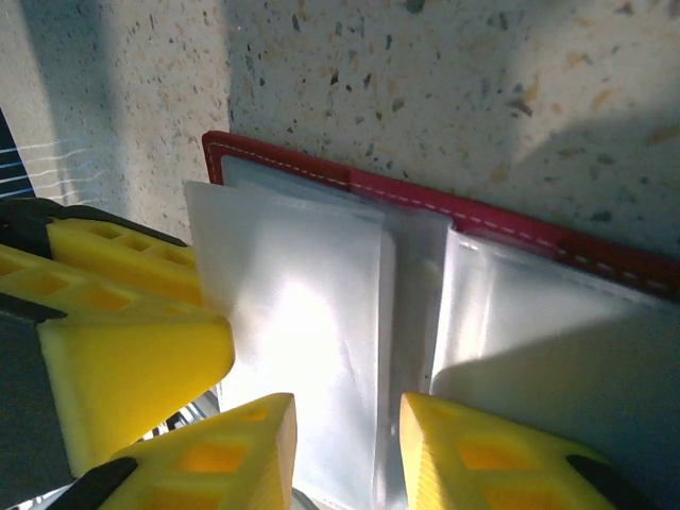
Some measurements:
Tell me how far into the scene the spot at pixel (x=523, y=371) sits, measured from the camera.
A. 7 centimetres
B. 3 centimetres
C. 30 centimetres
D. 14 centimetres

A

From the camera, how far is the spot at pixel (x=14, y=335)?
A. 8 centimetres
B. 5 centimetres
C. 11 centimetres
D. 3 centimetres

A

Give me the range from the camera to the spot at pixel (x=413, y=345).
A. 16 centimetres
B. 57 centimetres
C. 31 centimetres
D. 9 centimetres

D

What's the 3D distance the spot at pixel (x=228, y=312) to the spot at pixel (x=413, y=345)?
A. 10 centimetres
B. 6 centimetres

B

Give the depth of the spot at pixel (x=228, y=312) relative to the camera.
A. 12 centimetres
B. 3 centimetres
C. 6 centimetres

A

